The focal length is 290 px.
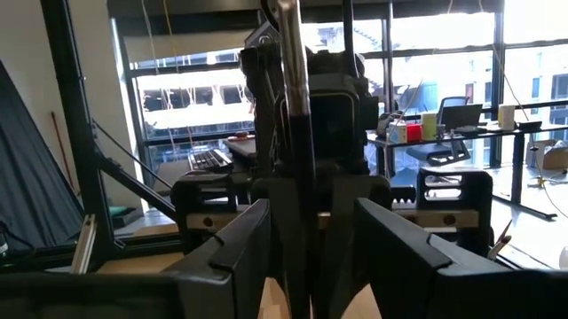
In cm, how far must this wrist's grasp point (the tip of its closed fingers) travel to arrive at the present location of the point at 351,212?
3.6

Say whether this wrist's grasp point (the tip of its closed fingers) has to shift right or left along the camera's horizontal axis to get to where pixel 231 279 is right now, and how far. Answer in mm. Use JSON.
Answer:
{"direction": "left", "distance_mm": 22}

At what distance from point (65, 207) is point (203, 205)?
3.336m

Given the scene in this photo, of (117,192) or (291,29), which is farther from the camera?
(117,192)

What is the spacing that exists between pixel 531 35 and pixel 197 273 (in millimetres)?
5163

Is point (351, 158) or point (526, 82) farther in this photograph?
point (526, 82)

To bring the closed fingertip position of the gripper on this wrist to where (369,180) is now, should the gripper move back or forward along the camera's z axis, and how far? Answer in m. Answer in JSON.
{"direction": "forward", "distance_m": 0.040}

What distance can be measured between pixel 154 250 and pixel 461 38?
14.084ft

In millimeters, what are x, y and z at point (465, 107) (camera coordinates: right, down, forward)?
(1598, -472, 2600)

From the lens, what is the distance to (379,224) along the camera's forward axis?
81 mm

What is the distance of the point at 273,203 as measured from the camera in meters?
0.148

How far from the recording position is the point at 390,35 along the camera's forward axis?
3.545 meters

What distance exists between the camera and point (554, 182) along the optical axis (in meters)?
3.198

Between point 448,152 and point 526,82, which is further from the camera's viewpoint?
point 526,82

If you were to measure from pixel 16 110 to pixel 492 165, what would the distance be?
17.032 ft

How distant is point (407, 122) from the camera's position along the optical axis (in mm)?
2313

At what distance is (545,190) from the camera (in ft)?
9.869

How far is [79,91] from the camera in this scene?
1.805 ft

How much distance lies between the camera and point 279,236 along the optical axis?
13.1 centimetres

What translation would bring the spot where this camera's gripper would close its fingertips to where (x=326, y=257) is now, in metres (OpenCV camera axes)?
(0.004, 0.021, 0.006)

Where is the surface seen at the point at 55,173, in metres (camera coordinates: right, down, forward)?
(-2.246, 0.133, 2.719)

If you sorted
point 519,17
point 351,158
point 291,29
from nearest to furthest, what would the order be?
point 291,29
point 351,158
point 519,17

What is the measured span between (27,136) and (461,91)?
4.731m

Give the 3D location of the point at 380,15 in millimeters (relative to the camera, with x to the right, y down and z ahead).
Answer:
(1105, -1768, 3503)

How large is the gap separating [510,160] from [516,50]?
4.832 ft

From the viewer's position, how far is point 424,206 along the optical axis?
16.6cm

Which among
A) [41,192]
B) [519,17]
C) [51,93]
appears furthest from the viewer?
[519,17]
